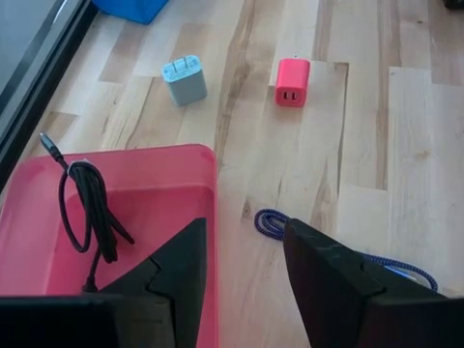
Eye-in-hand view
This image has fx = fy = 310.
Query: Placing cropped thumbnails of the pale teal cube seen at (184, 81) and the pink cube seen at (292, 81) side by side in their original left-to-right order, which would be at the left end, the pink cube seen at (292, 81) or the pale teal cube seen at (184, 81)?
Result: the pale teal cube
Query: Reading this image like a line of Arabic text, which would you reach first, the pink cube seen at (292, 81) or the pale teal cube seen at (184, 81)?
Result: the pink cube
